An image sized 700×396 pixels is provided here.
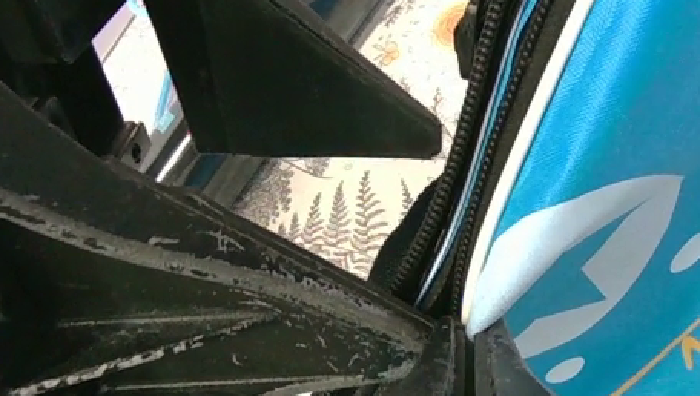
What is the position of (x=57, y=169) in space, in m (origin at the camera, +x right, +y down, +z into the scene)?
(-0.043, -0.004, 0.109)

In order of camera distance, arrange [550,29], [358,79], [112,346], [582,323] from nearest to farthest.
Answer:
[550,29], [112,346], [582,323], [358,79]

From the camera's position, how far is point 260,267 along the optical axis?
12.3cm

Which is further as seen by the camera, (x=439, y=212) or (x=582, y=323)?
(x=582, y=323)

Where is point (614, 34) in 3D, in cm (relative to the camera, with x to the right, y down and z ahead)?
(4.6, -2.8, 11.0)

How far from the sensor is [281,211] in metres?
0.45

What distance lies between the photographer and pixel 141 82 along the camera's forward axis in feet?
2.02

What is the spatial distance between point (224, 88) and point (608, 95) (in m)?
0.12

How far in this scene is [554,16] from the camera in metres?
0.11

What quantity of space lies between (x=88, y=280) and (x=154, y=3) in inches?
3.33

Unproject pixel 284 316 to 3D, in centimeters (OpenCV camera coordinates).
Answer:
(-1.2, 2.3, 13.3)

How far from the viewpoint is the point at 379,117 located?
0.651 ft

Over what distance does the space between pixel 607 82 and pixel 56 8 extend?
4.52 inches

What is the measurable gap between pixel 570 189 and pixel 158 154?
356mm

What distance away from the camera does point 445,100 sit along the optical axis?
0.40 m

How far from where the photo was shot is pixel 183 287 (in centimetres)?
13.0

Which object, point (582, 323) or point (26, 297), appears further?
point (582, 323)

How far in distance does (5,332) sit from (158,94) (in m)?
0.48

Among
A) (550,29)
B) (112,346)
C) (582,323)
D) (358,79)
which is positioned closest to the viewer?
(550,29)

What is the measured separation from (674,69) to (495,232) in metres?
0.05

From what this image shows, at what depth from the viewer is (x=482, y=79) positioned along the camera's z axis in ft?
0.41

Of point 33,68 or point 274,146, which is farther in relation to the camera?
point 274,146

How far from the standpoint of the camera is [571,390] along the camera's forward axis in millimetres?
181
